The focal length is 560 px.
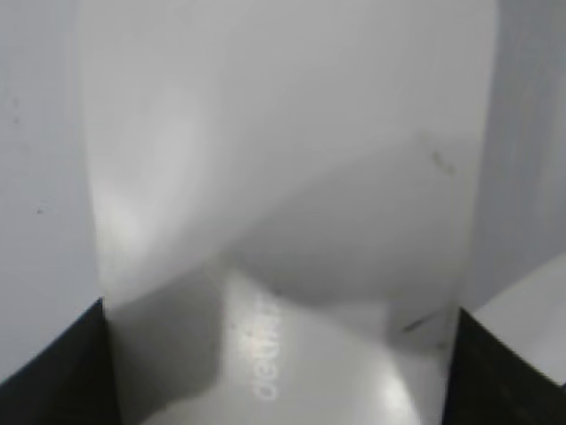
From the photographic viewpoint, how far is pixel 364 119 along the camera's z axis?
80 millimetres

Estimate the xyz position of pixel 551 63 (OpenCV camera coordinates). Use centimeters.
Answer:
(5.4, -3.0, 11.4)

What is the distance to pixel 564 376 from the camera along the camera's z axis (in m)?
0.142

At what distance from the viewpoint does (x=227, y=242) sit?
3.42 inches

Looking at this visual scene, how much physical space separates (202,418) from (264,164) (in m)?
0.051

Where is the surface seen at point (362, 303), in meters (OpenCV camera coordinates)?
(0.013, 0.015, 0.090)

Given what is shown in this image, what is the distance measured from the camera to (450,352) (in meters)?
0.097

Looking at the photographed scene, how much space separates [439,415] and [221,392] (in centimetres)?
3.9

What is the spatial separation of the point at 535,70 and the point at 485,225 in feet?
0.114

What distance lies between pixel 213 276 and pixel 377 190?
1.16 inches

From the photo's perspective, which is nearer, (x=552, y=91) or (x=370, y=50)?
(x=370, y=50)

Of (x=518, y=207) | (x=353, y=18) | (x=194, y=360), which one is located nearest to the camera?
(x=353, y=18)

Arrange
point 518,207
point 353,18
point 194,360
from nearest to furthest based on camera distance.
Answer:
point 353,18
point 194,360
point 518,207

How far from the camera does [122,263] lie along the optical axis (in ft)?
0.305

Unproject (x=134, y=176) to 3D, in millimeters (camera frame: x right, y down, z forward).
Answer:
(-23, -6, 86)

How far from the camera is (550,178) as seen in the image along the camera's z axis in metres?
0.123

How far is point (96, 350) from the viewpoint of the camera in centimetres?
9.4

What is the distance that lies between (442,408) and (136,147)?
7.0cm

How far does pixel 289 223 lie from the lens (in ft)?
0.278

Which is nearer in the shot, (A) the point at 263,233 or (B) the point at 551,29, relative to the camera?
(A) the point at 263,233

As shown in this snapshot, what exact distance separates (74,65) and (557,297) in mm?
122

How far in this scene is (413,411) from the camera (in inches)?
3.93

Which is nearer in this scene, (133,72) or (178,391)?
(133,72)
